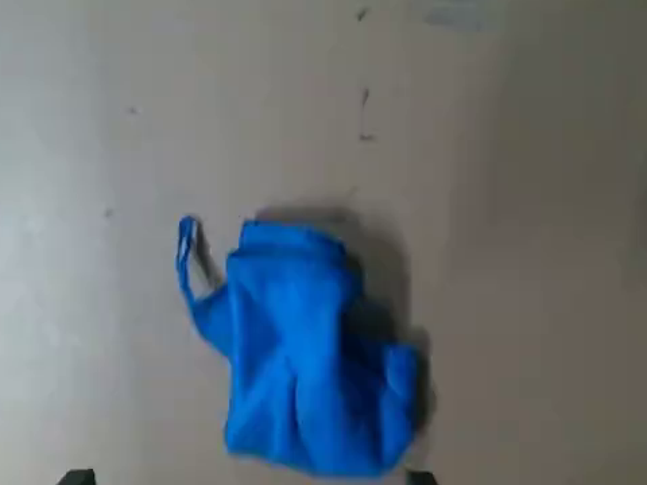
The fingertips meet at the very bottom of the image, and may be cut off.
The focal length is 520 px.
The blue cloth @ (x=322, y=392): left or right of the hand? Right.
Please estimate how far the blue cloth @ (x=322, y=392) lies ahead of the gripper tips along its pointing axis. 0.111 meters.
